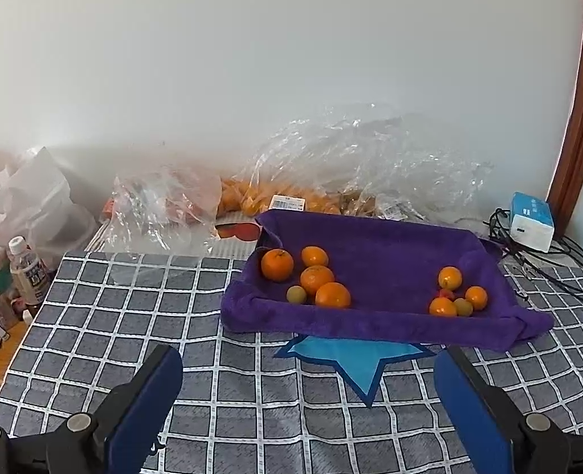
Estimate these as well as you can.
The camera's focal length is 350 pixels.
Of the surface at (123, 469) and the surface at (573, 394), the one with the larger depth is the surface at (573, 394).
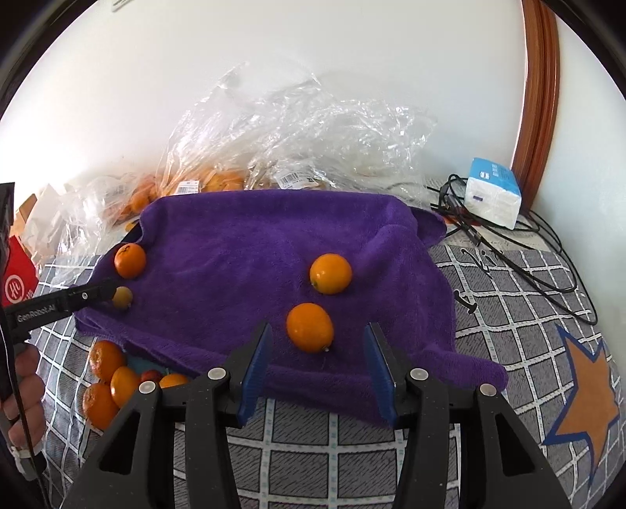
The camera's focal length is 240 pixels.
Of the surface at (388, 320) and the surface at (147, 200), the one with the larger depth is the surface at (147, 200).
